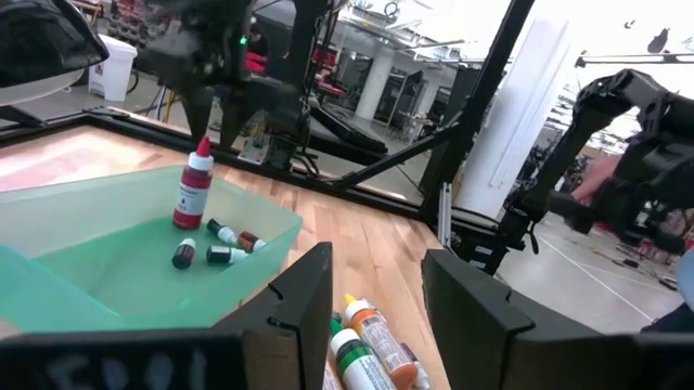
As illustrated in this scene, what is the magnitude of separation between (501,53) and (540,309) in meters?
0.702

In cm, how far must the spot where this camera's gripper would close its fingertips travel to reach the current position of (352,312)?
24.7

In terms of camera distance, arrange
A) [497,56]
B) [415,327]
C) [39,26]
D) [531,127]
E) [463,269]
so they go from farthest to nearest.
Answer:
[531,127] → [497,56] → [415,327] → [39,26] → [463,269]

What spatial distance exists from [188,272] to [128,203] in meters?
0.103

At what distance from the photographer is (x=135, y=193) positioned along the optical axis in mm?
377

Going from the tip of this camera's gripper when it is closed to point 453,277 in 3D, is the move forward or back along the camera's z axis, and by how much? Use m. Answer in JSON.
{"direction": "back", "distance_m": 0.027}

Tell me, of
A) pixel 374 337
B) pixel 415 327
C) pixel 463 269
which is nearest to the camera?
pixel 463 269

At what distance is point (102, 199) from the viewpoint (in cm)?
34.5

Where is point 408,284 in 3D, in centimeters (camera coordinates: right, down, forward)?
(7.9, 11.7, 47.8)

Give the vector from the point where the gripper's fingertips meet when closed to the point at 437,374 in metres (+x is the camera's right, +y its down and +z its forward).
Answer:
(0.077, 0.156, 0.238)

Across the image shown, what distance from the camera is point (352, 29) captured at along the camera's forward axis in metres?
4.477

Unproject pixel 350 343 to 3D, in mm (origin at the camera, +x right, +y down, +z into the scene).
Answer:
(1, 123, 297)

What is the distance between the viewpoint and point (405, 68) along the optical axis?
4.391 meters

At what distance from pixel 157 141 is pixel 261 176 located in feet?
0.636

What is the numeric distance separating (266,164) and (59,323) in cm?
45.4

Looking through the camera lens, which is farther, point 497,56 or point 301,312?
point 497,56

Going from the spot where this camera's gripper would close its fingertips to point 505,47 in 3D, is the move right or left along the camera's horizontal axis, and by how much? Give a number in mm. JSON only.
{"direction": "right", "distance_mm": 281}

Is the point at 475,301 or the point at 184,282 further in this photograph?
the point at 184,282

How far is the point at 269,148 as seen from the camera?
661 millimetres

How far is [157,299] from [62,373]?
31.6 centimetres

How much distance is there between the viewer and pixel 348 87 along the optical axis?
431.9cm

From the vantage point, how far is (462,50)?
424.8 cm

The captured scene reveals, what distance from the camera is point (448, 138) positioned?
0.716m

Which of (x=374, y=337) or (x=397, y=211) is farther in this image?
(x=397, y=211)

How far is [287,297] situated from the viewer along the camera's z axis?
7.0 centimetres

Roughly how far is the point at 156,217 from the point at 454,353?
0.414 meters

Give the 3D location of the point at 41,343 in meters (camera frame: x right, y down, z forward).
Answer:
(-0.031, 0.015, 0.035)
